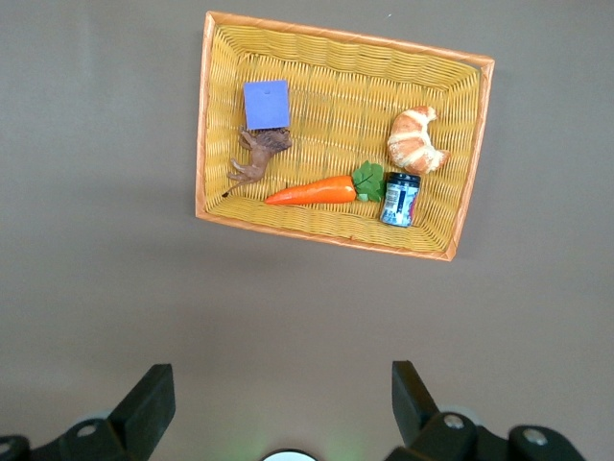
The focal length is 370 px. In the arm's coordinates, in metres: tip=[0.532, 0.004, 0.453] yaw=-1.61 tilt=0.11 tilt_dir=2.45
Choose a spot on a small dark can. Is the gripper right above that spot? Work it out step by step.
Small dark can: pixel (404, 186)
Spot straight below the gripper: (318, 214)
Gap right in the picture ≈ 0.128 m
Gap up in the picture ≈ 0.045 m
Picture right, in the arm's axes = (cos(yaw), sin(yaw)) = (cos(-1.61), sin(-1.61)) = (-0.039, -0.999)
Picture up, in the arm's axes = (-sin(yaw), cos(yaw)) = (0.999, -0.039)
Move = gap right * picture right + gap up * picture up = 0.128 * (-0.039, -0.999) + 0.045 * (0.999, -0.039) = (0.040, -0.130) m
Target = tip + move = (0.532, 0.004) + (0.040, -0.130) = (0.572, -0.126) m
Distance to move = sqrt(0.040^2 + (-0.130)^2) = 0.136 m
Lined up (within 0.02 m)? 0.136 >= 0.02, so no
